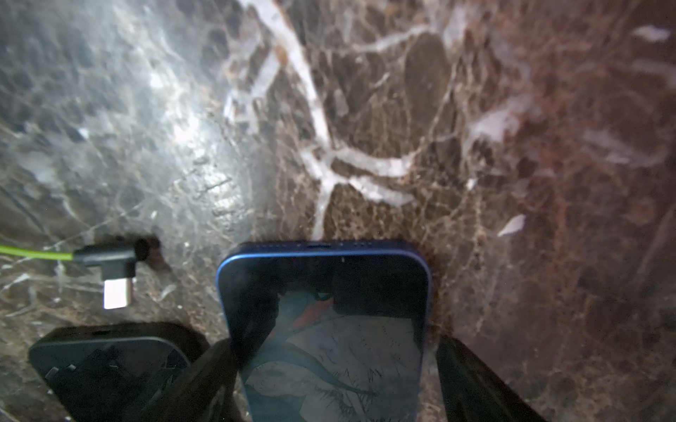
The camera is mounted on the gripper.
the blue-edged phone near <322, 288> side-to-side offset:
left: 5 millimeters
